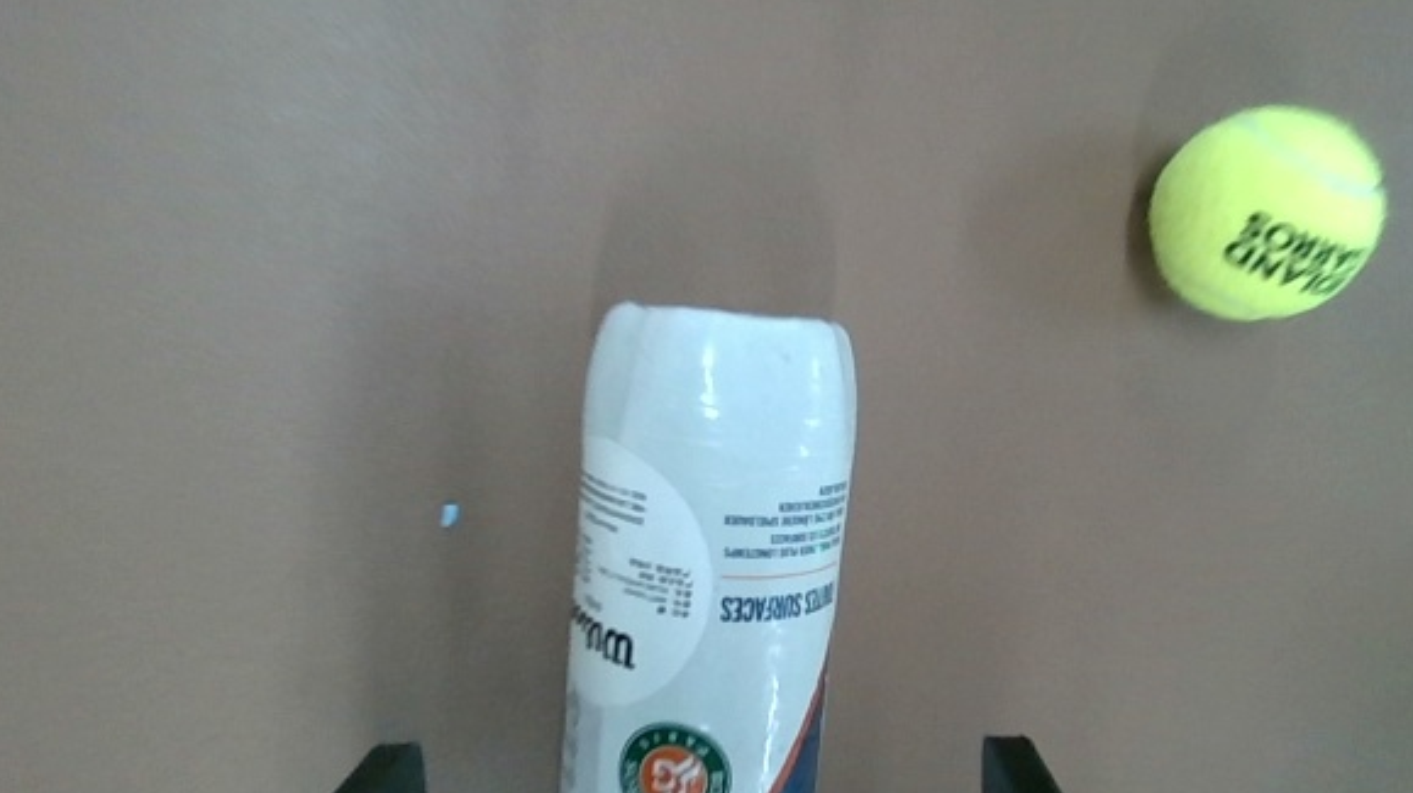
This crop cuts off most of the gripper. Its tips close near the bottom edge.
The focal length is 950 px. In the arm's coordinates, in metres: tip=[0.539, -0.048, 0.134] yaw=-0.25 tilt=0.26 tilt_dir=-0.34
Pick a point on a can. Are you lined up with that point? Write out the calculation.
Can: at (701, 652)
Spot straight below the gripper: (645, 614)
Error right in the picture: about 0.013 m
Error up in the picture: about -0.010 m
Picture right, in the arm's axes = (cos(yaw), sin(yaw)) = (cos(-0.25), sin(-0.25)) = (0.969, -0.247)
Picture up, in the arm's axes = (-sin(yaw), cos(yaw)) = (0.247, 0.969)
Move = error right * picture right + error up * picture up = 0.013 * (0.969, -0.247) + (-0.010) * (0.247, 0.969) = (0.010, -0.013) m
New position = tip + move = (0.539, -0.048) + (0.010, -0.013) = (0.549, -0.061) m
Distance to move = sqrt(0.010^2 + (-0.013)^2) = 0.016 m
Lined up (within 0.02 m)? 0.016 < 0.02, so yes
